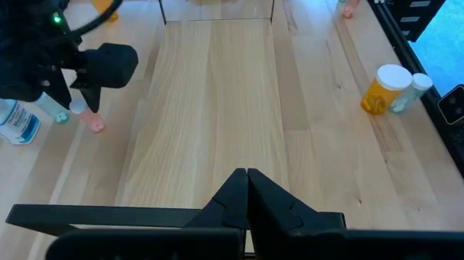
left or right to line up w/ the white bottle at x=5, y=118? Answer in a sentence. Measured against the claw, the white bottle at x=5, y=118 lies left.
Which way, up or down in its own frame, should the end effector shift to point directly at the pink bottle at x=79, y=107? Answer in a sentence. To aim directly at the pink bottle at x=79, y=107, the end effector must shift, in its own frame, down.
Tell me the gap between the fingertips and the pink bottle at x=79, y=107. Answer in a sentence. The gap from the gripper tips to the pink bottle at x=79, y=107 is around 33.2 centimeters.
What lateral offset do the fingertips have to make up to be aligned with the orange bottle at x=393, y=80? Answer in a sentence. I need to move sideways to line up with the orange bottle at x=393, y=80, and the move is 22.4 centimeters to the right.
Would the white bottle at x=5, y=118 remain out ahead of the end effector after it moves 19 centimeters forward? Yep
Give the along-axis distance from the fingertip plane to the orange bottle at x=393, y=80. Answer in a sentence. Only counting the approach direction, the orange bottle at x=393, y=80 is forward of the fingertip plane by 25.1 centimeters.
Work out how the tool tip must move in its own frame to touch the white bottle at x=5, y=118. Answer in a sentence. Measured from the fingertips in the gripper's frame, the white bottle at x=5, y=118 lies 32.3 centimeters to the left, 3.6 centimeters down and 24.3 centimeters forward.
